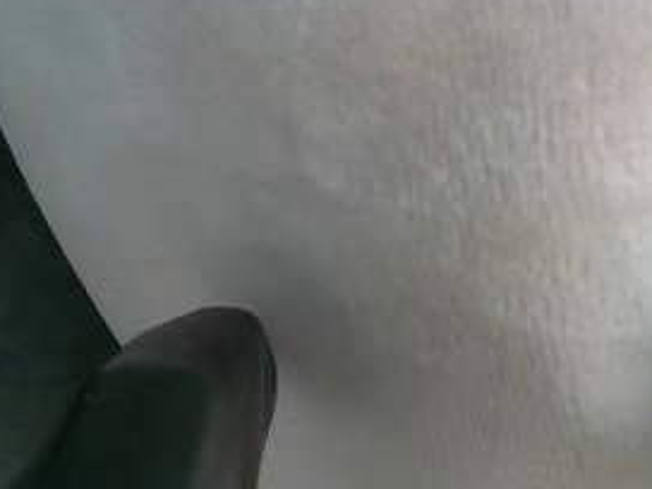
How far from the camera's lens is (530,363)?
0.09m

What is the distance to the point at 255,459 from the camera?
76 mm

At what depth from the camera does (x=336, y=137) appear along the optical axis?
8.0 centimetres

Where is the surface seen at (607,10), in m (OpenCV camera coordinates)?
(0.020, -0.017, 0.071)

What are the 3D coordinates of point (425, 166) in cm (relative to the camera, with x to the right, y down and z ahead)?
(0.8, -0.6, 7.8)

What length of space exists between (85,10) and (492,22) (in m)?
0.04

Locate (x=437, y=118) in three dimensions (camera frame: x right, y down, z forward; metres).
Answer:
(0.009, -0.010, 0.076)

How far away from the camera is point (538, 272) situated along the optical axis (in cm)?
8.0

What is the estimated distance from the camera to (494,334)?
3.36 inches

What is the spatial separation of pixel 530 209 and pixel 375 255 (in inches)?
0.57

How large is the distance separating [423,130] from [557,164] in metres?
0.01

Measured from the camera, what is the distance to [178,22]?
0.08m

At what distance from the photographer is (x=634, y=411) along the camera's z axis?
88 mm

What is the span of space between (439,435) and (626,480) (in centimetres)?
1.9

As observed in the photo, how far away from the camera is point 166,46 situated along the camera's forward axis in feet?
0.28

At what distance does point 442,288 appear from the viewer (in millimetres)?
84
